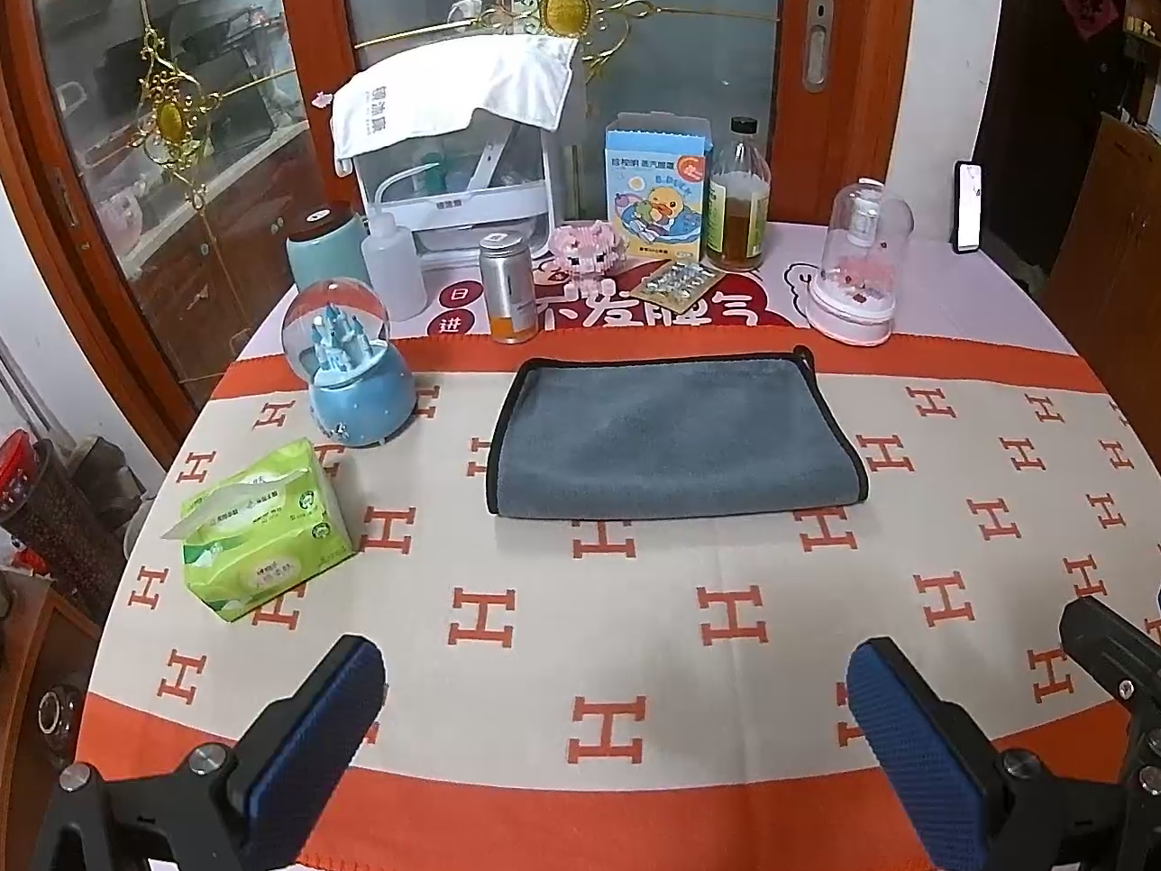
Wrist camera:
Q: Point to a can. If something is missing from the image, reply "unknown".
A: (x=508, y=288)
Q: Locate the blue snow globe with one point. If something is missing from the image, reply "unknown".
A: (x=351, y=374)
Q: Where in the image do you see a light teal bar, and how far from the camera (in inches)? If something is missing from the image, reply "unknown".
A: unknown
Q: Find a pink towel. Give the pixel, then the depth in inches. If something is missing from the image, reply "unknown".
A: unknown
